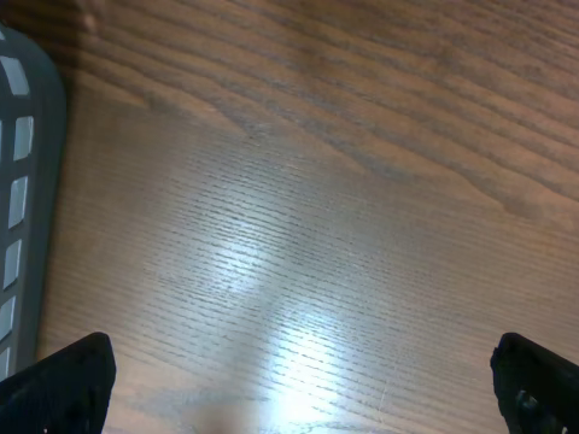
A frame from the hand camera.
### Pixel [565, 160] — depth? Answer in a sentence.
It's 8.8 inches away.

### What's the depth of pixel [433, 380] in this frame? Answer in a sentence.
Its depth is about 10.8 inches.

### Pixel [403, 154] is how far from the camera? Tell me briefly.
About 9.1 inches from the camera.

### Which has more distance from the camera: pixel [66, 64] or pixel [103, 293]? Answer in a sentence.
Pixel [103, 293], it's more distant.

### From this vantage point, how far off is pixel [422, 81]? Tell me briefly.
8.6 inches.

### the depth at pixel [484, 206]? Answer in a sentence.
It's 9.3 inches away.

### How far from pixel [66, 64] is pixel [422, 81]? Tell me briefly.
8.2 inches or so.

